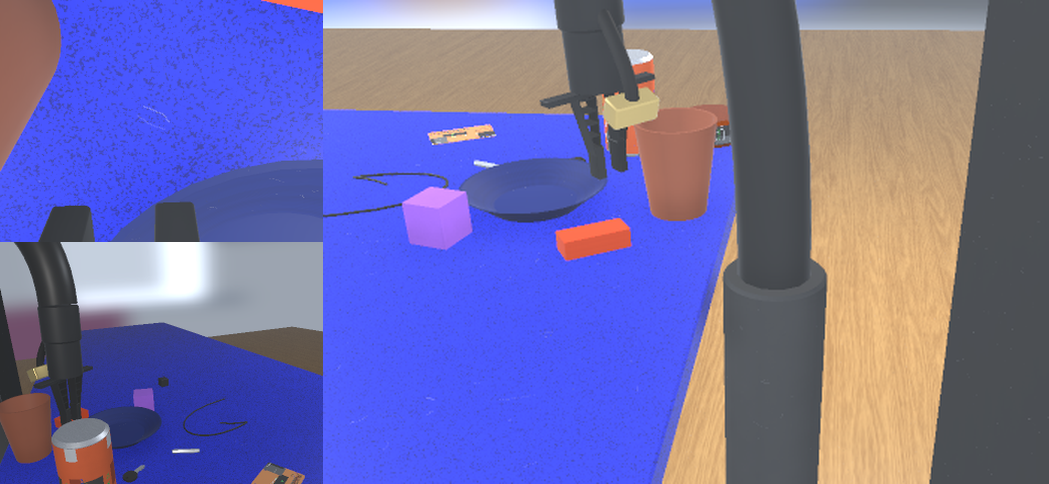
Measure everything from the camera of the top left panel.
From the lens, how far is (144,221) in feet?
0.39

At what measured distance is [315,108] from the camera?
0.414 feet

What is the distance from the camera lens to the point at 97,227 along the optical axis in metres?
0.15

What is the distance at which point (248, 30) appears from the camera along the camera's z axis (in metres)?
0.12

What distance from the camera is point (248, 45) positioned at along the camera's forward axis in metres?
0.12

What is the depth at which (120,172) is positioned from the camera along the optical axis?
13.9cm

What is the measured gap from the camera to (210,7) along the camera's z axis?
4.44 inches

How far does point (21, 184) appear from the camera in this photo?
14.2 cm
